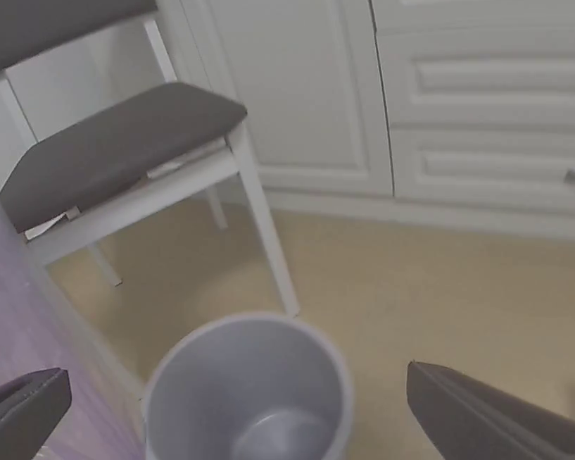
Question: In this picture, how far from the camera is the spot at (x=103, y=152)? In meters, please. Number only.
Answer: 0.451

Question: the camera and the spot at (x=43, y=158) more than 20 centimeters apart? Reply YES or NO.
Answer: YES

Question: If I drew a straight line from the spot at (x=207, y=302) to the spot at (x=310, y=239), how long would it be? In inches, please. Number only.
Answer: 11.4

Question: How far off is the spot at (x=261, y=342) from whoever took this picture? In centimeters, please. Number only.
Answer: 45.5

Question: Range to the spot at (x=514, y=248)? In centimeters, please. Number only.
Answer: 72.2

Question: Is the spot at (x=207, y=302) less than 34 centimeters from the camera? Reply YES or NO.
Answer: NO

